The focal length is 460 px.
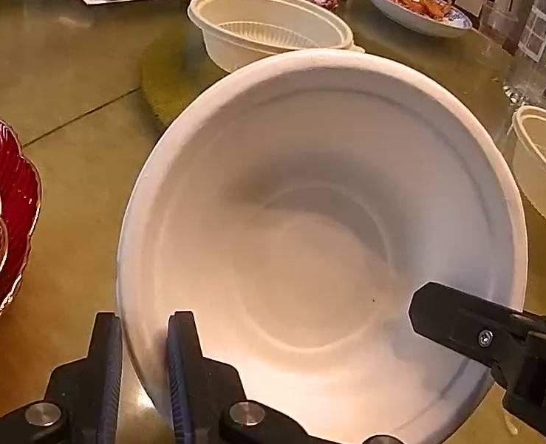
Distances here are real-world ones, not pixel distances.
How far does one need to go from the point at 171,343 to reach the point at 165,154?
5.1cm

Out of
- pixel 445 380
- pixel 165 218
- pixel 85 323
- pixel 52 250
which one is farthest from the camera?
pixel 52 250

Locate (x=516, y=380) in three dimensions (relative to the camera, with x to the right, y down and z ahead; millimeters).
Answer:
(63, 38, 96)

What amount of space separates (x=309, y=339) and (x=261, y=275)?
0.032 metres

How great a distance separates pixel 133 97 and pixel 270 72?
28.1cm

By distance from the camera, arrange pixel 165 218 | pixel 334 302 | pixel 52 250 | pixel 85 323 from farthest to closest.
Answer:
pixel 52 250
pixel 85 323
pixel 334 302
pixel 165 218

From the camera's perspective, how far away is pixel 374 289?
176 millimetres

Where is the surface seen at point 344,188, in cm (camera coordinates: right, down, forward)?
(2.7, -1.2, 17.1)

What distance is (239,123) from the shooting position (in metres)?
0.138

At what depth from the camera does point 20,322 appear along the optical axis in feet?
0.709

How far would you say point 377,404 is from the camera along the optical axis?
157 mm

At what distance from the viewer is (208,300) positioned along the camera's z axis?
153mm

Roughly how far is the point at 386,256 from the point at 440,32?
53.2cm

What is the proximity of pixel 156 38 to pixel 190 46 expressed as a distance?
2.36 inches

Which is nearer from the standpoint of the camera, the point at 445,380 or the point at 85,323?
the point at 445,380

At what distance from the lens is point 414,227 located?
0.169m

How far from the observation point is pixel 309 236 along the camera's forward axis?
0.174 meters

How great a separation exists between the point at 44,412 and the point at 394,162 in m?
0.136

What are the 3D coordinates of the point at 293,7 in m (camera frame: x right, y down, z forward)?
(0.031, -0.214, 0.427)

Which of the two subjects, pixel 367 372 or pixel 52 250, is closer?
pixel 367 372

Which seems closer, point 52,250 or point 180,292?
point 180,292

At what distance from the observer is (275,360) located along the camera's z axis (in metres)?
0.165

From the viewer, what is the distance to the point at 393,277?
6.90 inches
